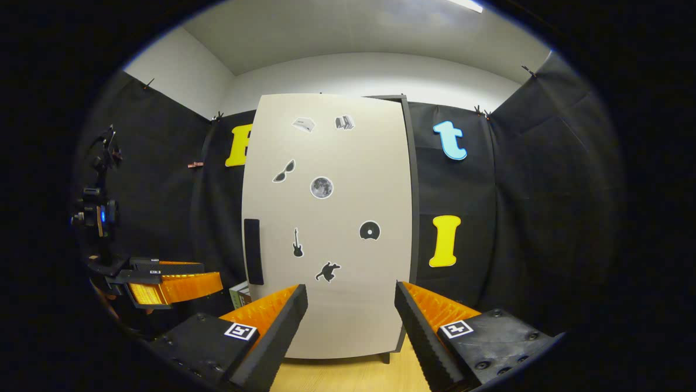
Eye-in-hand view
Could you estimate how far the spot at [377, 124] is from the camera? [meters] Return JSON.
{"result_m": 0.390}
Could you estimate how far the spot at [443, 263] is from the camera? [meters] Return JSON.
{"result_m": 0.782}
Could you estimate how far the spot at [338, 311] is from the camera? [meters] Return JSON.
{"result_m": 0.332}
Could you estimate how far the spot at [453, 271] is from the camera? [meters] Return JSON.
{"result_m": 0.771}
Could you estimate how far the spot at [361, 183] is from the camera? [meters] Return JSON.
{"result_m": 0.371}
Could you estimate how far the spot at [498, 226] is from the camera? [meters] Return JSON.
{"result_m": 0.759}
